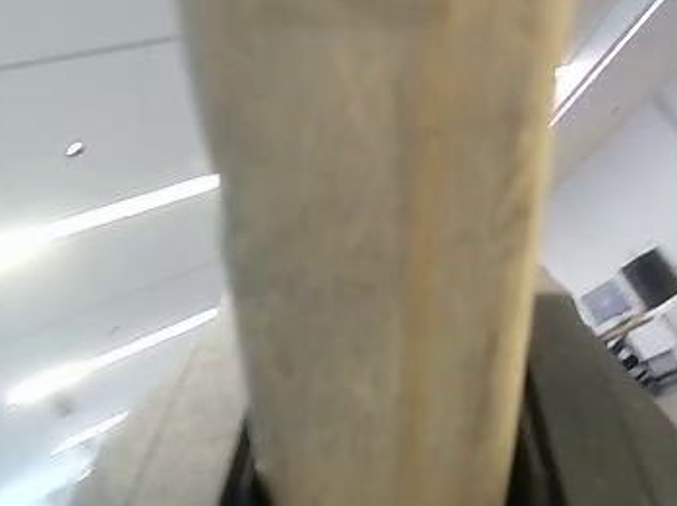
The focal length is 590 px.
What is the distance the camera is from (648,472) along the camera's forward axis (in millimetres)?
54

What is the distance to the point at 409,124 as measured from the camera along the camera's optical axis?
0.044 meters

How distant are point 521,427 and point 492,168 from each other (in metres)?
0.029

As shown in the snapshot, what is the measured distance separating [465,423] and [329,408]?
1.3 cm

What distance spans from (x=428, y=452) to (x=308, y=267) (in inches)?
0.89

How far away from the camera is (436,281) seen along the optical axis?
0.163 ft

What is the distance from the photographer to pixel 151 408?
0.065 metres

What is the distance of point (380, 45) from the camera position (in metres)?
0.042

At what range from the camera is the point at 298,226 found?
4.9cm

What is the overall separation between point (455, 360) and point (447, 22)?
0.030 m

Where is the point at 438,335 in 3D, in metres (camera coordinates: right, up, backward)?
(0.009, -0.007, -0.052)

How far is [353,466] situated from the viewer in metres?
0.059

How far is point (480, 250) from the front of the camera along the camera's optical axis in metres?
0.048

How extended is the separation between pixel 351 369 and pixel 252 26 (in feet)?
0.101

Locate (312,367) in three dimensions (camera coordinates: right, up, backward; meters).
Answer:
(-0.002, -0.011, -0.055)

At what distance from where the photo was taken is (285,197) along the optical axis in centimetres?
4.8

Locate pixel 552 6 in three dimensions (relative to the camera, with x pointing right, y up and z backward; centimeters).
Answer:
(1.7, 1.9, -4.3)
